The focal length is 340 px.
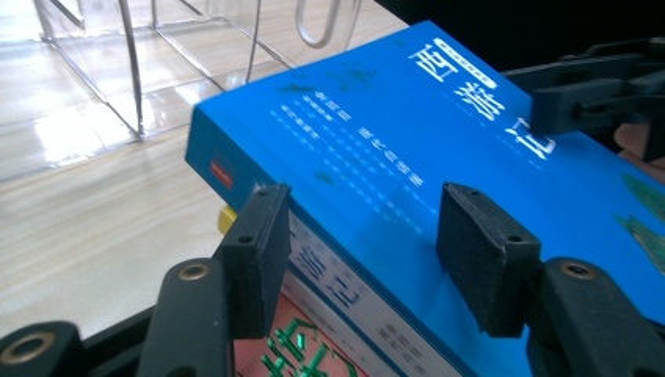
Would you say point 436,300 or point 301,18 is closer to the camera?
point 436,300

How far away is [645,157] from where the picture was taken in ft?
0.647

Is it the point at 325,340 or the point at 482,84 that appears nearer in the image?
the point at 325,340

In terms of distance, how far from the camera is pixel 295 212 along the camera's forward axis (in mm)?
96

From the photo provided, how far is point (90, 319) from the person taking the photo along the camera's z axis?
150mm

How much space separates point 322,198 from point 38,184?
173 mm

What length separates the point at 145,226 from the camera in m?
0.184

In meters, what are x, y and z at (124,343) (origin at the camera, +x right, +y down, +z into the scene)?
(-0.037, 0.028, 0.060)

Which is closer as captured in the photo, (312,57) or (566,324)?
(566,324)

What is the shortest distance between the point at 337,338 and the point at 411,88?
0.121 meters

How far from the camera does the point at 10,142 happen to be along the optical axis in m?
0.188

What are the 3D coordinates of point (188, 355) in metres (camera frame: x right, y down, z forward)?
(-0.019, 0.023, 0.046)

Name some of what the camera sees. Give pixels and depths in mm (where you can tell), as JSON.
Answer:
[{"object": "thick blue book", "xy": [377, 142], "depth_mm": 131}, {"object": "clear acrylic organizer", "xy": [134, 77]}, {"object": "red book", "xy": [298, 346], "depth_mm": 125}]

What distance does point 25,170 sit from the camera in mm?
181

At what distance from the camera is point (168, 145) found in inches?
8.77

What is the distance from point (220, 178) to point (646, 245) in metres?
0.178

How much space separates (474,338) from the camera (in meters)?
0.083

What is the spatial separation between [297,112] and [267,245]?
0.064 m
